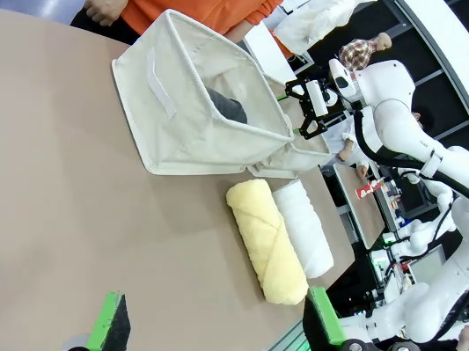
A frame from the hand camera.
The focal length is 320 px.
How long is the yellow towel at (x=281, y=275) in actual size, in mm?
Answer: 220 mm
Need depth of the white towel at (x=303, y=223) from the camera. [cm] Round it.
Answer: 65 cm
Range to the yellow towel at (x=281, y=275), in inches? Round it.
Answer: 20 in
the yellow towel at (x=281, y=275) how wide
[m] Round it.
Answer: 0.07 m
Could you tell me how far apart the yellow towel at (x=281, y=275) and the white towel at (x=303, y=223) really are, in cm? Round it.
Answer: 18 cm
